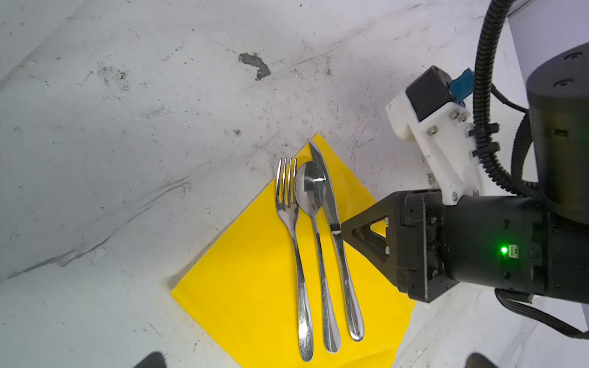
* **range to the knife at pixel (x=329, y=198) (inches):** 11
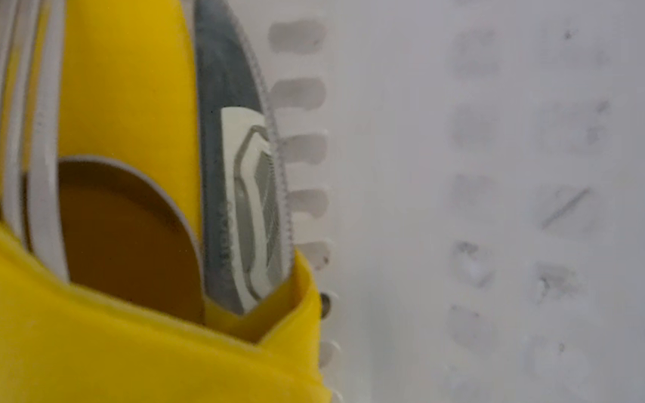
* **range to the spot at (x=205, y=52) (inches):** 3
